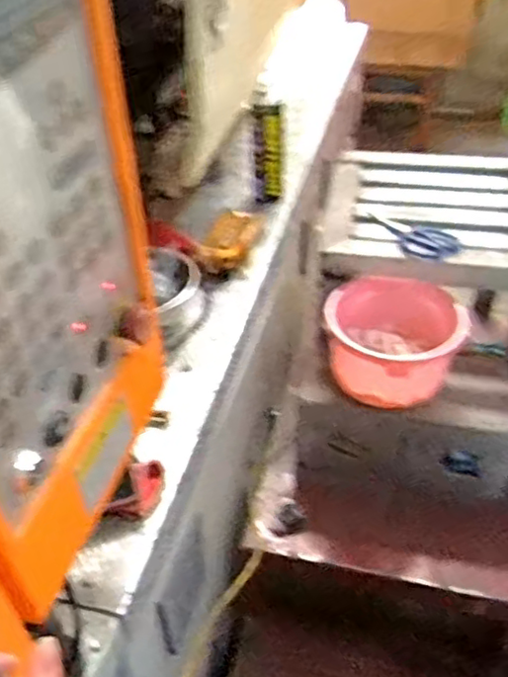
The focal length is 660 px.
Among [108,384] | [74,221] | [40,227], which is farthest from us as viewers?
[108,384]

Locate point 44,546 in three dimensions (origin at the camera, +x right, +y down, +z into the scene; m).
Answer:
(-0.160, 0.159, 0.488)

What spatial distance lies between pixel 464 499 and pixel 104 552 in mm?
657

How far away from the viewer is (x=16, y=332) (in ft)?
1.423

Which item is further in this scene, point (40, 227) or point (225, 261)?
point (225, 261)

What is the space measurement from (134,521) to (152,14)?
790 mm

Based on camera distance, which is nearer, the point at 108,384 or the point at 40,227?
the point at 40,227

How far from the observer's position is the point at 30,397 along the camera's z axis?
0.459 meters

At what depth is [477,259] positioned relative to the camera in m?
1.099

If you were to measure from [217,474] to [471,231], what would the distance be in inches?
25.60

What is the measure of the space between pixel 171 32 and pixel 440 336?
2.238ft

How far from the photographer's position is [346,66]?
6.273 ft

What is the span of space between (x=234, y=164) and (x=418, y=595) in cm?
84.1

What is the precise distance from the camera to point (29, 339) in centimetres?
44.9

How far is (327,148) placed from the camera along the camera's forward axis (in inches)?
67.10

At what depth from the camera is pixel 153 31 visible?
43.01 inches

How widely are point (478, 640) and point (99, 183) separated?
3.039 ft

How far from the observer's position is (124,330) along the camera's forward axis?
58.1 centimetres

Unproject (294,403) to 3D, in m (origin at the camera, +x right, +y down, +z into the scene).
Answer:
(0.071, 0.117, 1.178)

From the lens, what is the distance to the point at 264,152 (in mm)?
1248

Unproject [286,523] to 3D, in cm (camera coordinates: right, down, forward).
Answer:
(5.5, 31.5, 110.9)

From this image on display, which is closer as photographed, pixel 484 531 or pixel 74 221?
pixel 74 221

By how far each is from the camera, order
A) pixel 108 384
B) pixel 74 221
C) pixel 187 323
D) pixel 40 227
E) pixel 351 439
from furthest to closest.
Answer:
pixel 351 439 > pixel 187 323 > pixel 108 384 > pixel 74 221 > pixel 40 227
